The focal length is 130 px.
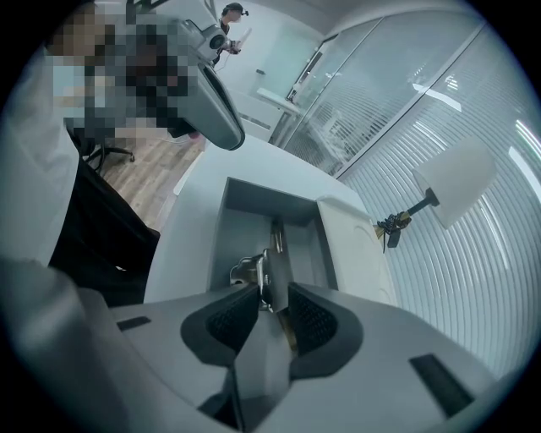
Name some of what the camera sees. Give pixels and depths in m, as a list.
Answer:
- grey open container (226, 228): 0.154 m

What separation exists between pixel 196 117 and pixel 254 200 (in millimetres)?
108

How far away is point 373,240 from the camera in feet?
0.608

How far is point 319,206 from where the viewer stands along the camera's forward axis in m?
0.161

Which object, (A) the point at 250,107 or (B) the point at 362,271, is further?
(A) the point at 250,107

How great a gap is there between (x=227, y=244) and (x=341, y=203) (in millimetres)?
162

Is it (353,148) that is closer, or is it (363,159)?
(363,159)

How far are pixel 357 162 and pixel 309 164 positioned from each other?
0.391 m

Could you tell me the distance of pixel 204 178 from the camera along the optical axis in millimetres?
182

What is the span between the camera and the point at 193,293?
10.5 centimetres

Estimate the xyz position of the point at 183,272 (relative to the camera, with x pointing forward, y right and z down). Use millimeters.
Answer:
(110, -90, 57)

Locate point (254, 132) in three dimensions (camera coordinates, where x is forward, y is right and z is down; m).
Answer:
(0.669, -0.098, -0.504)

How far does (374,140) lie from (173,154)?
175.4 cm

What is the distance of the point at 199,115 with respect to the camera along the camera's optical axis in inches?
3.14

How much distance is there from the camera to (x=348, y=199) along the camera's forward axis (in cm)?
43.6

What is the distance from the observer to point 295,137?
4.888 ft

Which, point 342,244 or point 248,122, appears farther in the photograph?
point 248,122

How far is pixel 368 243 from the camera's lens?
0.175 metres
